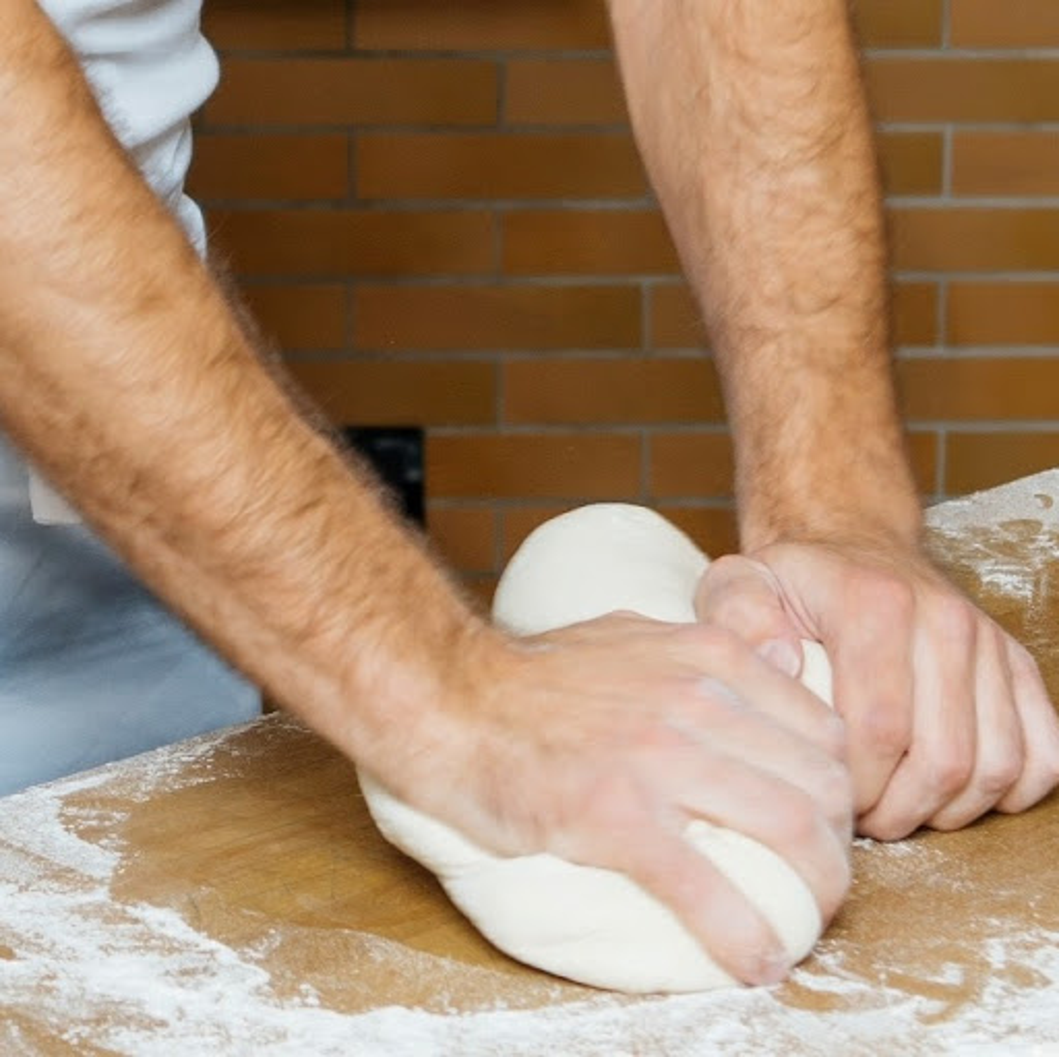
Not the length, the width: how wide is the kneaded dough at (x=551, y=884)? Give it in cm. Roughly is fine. Approximately 20cm.
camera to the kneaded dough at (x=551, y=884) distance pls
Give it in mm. Approximately 1272mm.
